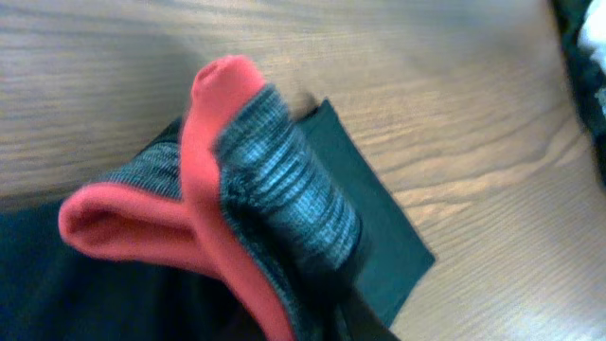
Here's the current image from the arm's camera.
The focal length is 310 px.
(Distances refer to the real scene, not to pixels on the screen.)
How far is pixel (9, 260) to pixel (62, 247)?
0.9 inches.
Give me the range from the camera to pixel (9, 260).
A. 6.1 inches
B. 2.8 inches
C. 0.6 inches
D. 1.3 inches
A
Which is closer to where the photo was taken from, pixel (521, 38) or pixel (44, 288)?
A. pixel (521, 38)
B. pixel (44, 288)
B
How far apart, point to point, are pixel (535, 179) and pixel (44, 288)?
A. 23.7 inches
B. 11.1 inches
C. 16.2 inches
D. 7.6 inches
C
Which has the lower depth value, pixel (62, 247) or pixel (535, 179)?
A. pixel (535, 179)
B. pixel (62, 247)
B
what is distance of pixel (63, 287) to the camera
A. 9.6 inches
B. 3.9 inches
C. 15.0 inches
D. 6.2 inches
D
What's the distance to pixel (90, 287) from the camera position?
A. 13.0 inches
B. 3.1 inches
C. 1.5 inches
D. 6.3 inches
D
Please determine how far apart pixel (63, 287) and pixel (521, 38) are.
A. 11.2 inches
B. 20.4 inches
B
